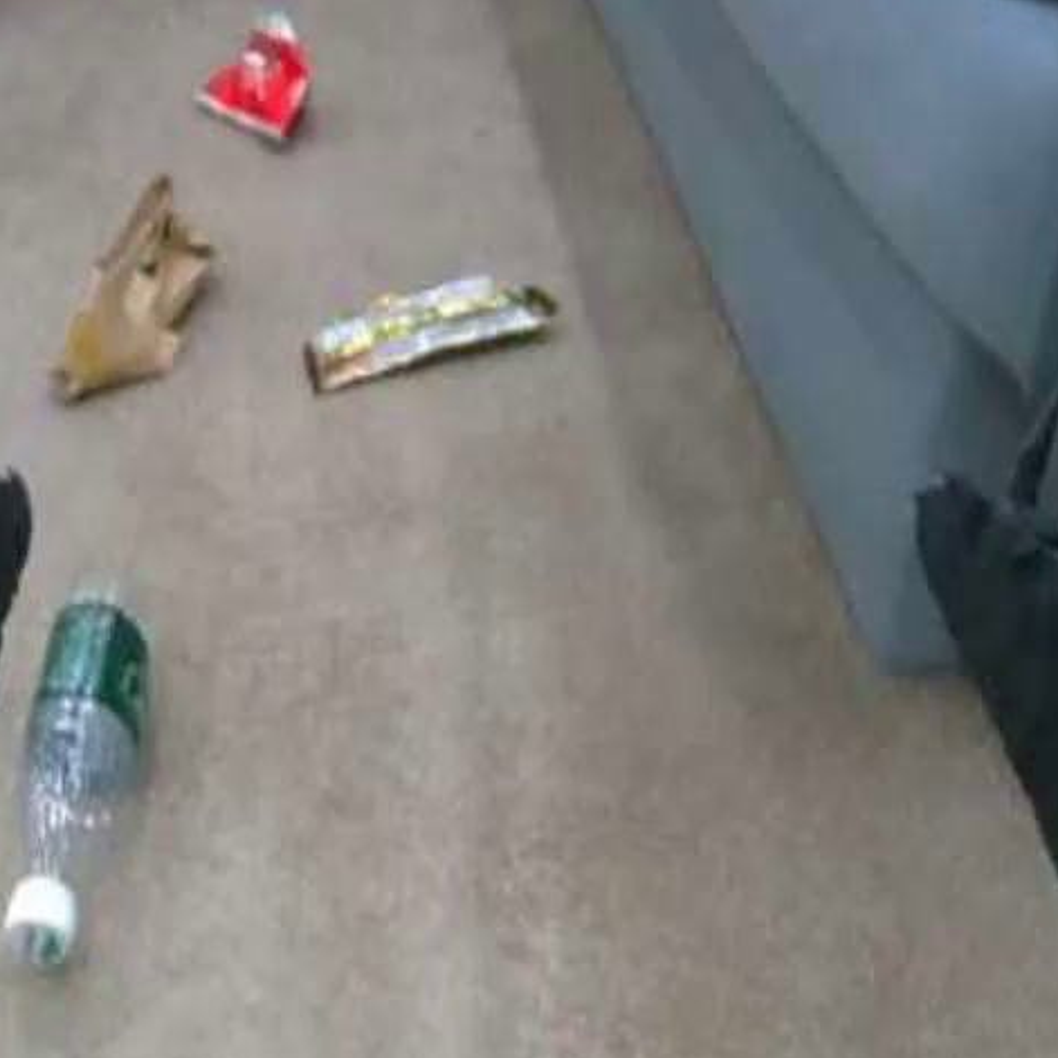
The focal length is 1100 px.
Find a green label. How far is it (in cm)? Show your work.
Pixel: (99, 652)
Edges: (50, 639), (148, 684)
Size in the image = √((148 - 50)² + (684 - 639)²) = 108 px
Real size ≈ 5.6 cm
Distance = focal length × real size / size in the image = 1100 × 5.6 / 108 = 57.0 cm
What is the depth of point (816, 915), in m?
0.549
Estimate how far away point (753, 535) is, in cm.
73.7
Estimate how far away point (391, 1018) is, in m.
0.522
